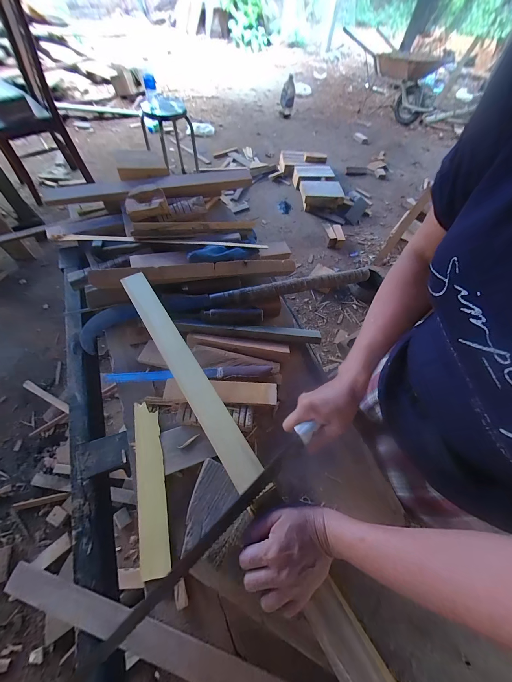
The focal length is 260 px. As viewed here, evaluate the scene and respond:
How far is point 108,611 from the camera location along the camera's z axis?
35.0 centimetres

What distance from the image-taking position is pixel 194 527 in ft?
1.11

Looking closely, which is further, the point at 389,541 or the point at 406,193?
the point at 406,193

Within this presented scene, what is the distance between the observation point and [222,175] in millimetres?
2148

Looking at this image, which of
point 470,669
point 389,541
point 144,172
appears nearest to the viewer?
point 389,541

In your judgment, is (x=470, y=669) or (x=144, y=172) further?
(x=144, y=172)

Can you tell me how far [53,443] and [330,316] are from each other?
1466mm

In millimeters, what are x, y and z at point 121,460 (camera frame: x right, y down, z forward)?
(-244, 216, 463)

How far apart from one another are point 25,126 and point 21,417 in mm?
1962

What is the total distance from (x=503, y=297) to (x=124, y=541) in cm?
117.8

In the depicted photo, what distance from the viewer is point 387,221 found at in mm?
2001

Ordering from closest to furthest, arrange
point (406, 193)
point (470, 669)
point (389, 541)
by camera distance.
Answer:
1. point (389, 541)
2. point (470, 669)
3. point (406, 193)

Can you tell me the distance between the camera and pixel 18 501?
946mm

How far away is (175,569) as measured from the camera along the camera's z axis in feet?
1.04

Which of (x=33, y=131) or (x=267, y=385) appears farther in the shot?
(x=33, y=131)

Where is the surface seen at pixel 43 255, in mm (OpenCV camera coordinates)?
(-1273, -511, 1532)

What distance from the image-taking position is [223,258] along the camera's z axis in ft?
1.94

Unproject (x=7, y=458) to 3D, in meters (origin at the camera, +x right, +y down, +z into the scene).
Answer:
(-1.004, 0.474, 1.032)

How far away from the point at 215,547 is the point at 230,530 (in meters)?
0.03

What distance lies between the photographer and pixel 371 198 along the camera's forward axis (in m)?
2.12

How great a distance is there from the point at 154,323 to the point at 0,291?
5.263 ft

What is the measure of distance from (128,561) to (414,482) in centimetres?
97.1

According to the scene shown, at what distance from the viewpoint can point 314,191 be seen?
1956mm
